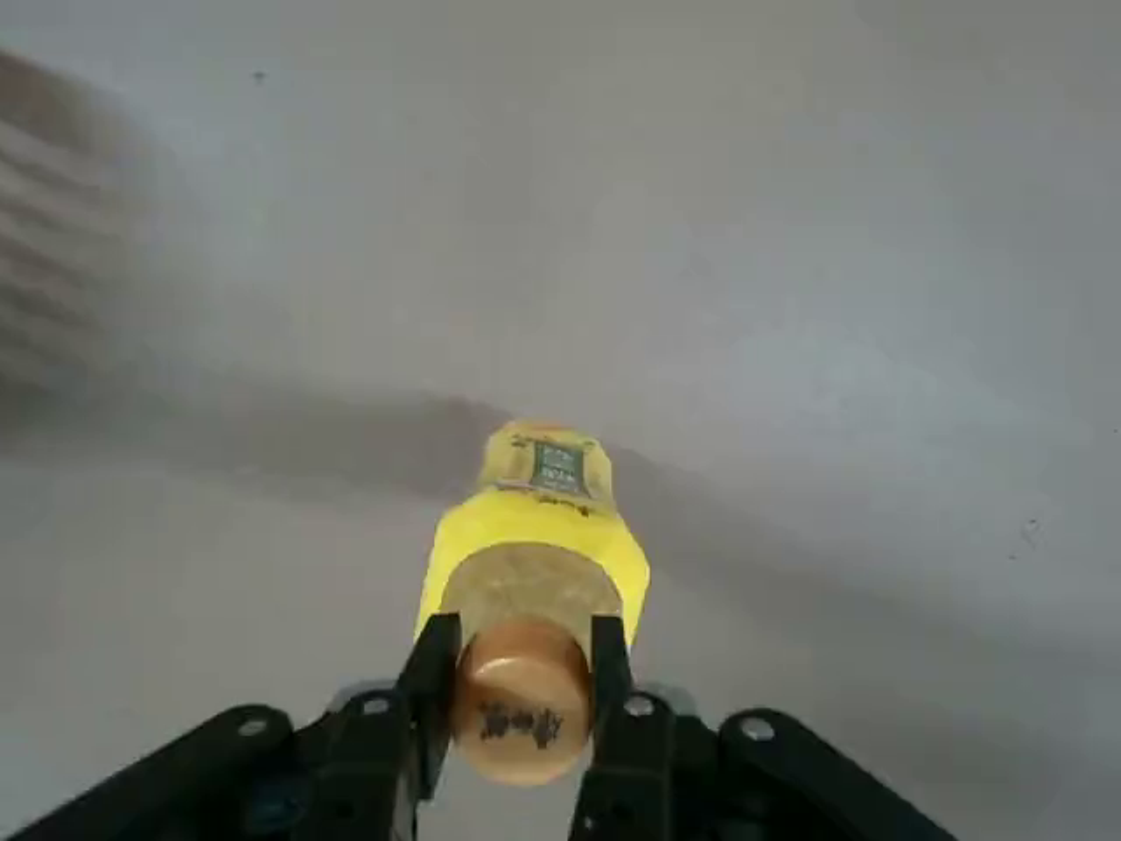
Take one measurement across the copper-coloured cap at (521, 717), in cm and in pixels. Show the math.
Physical size ≈ 3.3 cm
Edge pixels: (521, 617), (521, 784)
Apparent size = 784 - 617 = 167 px
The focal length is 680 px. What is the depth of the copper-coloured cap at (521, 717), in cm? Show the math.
Distance from the camera = focal length × physical size / apparent size = 680 × 3.3 / 167 = 13.4 cm
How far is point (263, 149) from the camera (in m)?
0.378
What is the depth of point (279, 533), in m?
0.411
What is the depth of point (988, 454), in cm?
44.9
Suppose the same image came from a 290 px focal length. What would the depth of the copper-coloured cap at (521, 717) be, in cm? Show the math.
Distance from the camera = focal length × physical size / apparent size = 290 × 3.3 / 167 = 5.7 cm
